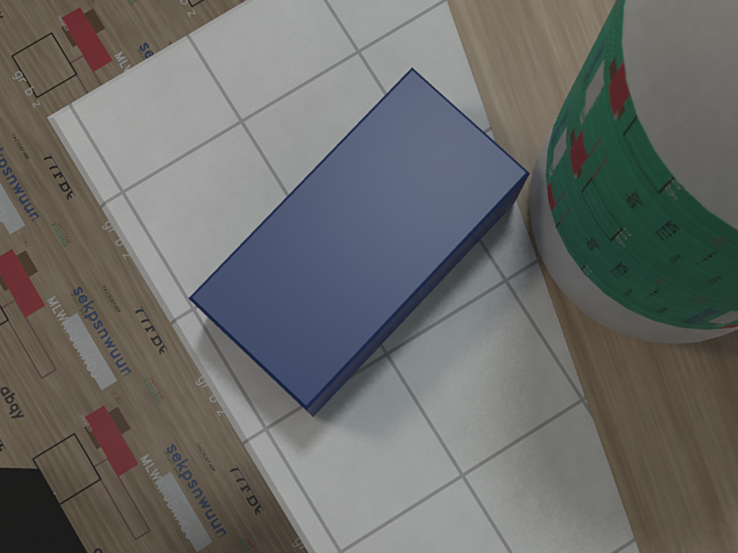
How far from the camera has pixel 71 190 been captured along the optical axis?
119.7 cm

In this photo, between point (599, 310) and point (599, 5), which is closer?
point (599, 310)

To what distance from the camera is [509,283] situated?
0.410 meters

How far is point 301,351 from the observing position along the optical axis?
363 mm

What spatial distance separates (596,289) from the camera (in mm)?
373

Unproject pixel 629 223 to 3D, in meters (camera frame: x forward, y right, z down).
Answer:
(0.301, 0.060, -0.012)

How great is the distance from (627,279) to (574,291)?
57 mm

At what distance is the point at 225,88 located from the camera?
0.420 metres

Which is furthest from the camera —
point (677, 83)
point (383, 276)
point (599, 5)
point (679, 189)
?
point (599, 5)

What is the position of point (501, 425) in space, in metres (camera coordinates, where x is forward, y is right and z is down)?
(0.403, 0.041, 0.046)

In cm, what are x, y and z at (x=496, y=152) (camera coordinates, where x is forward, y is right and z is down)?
(37.2, 3.6, -3.5)

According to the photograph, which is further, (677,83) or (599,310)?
(599,310)

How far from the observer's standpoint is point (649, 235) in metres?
0.295

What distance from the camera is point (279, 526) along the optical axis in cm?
115.1

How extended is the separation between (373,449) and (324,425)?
1.7cm

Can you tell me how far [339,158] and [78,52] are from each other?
902 millimetres

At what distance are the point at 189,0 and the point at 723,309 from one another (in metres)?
0.971

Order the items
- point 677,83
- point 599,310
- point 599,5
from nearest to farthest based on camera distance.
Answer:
point 677,83, point 599,310, point 599,5

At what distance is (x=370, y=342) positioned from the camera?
0.364 meters

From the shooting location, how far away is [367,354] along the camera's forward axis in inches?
15.39

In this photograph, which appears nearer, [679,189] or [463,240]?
[679,189]

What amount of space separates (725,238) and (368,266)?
126 mm

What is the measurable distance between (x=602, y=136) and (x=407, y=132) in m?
0.093
